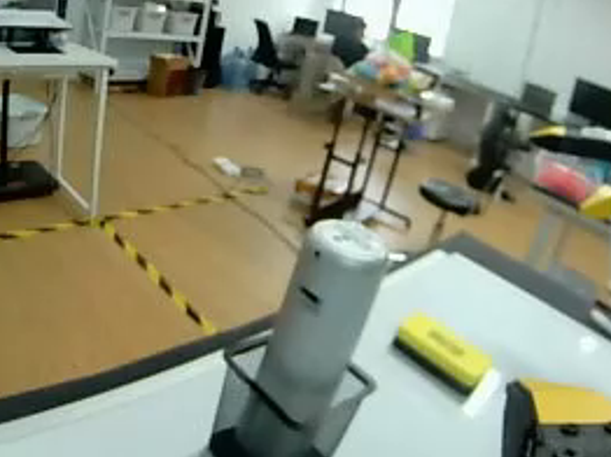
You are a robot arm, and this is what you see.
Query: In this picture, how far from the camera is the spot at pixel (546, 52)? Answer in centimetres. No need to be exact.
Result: 450 cm.
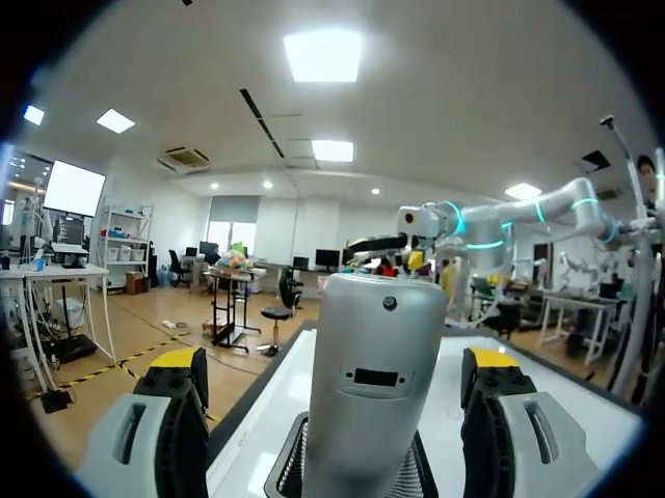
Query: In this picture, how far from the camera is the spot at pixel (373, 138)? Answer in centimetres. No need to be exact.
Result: 264 cm.
